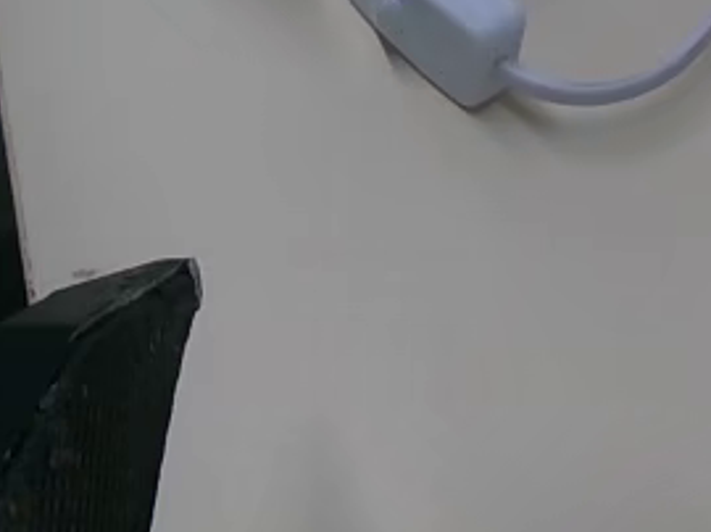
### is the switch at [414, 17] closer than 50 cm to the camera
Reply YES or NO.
YES

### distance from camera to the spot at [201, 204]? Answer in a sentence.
Relative to the camera, the spot at [201, 204] sits at a depth of 21.4 cm.

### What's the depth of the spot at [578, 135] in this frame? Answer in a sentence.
The scene depth at the spot at [578, 135] is 21.6 cm.

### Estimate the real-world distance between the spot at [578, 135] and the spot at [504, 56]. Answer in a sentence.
The estimated distance from the spot at [504, 56] to the spot at [578, 135] is 2.5 cm.

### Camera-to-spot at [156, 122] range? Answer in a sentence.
In camera coordinates, the spot at [156, 122] has a depth of 22.4 cm.

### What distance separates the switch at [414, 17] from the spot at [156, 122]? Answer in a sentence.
The 3D distance between the switch at [414, 17] and the spot at [156, 122] comes to 5.9 cm.

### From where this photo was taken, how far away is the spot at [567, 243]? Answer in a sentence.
The camera sees the spot at [567, 243] at a depth of 20.6 cm.

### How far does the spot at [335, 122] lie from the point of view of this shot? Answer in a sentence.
The distance between the lens and the spot at [335, 122] is 22.1 cm.

